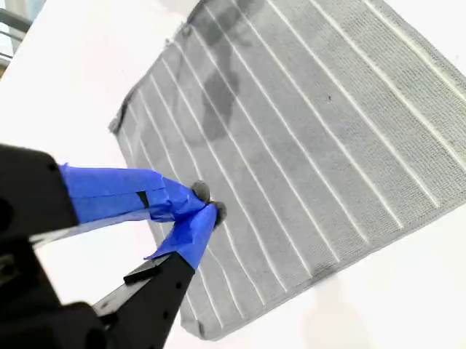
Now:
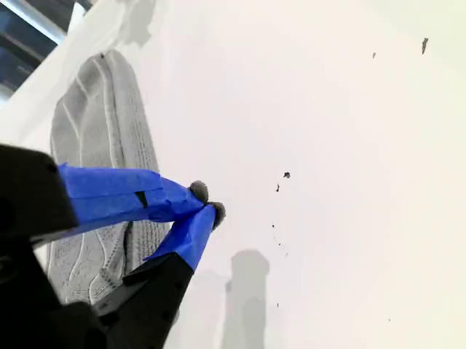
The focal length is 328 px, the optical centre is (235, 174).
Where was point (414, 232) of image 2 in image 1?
[456, 206]
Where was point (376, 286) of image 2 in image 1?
[433, 242]
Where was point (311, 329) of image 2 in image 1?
[391, 270]
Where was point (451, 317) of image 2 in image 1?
out of view
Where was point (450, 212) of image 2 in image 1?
out of view
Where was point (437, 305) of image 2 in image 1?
out of view
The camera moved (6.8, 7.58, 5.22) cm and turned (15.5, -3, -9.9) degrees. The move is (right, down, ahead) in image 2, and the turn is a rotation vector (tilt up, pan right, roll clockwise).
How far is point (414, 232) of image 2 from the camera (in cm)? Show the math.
Match in image 1: (456, 206)
Lens distortion: small
Corrected for the turn = (456, 206) rotated by (-15.5, 3, 9.9) degrees = (484, 349)
Shift in y = 349 - 232 = 117 px
Pixels from centre = 349 - 174 = 175 px
Depth = (focal length * move down - pixels from centre * move ahead) / shift = (328 * 7.58 - 175 * 5.22) / 117 = (2486.24 - 913.5) / 117 = 1572.74 / 117 = 13.4 cm
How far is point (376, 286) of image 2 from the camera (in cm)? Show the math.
Match in image 1: (433, 242)
Lens distortion: small
Corrected for the turn = (433, 242) rotated by (-15.5, 3, 9.9) degrees = (458, 389)
Shift in y = 389 - 286 = 103 px
Pixels from centre = 389 - 174 = 215 px
Depth = (focal length * move down - pixels from centre * move ahead) / shift = (328 * 7.58 - 215 * 5.22) / 103 = (2486.24 - 1122.3) / 103 = 1363.94 / 103 = 13.2 cm
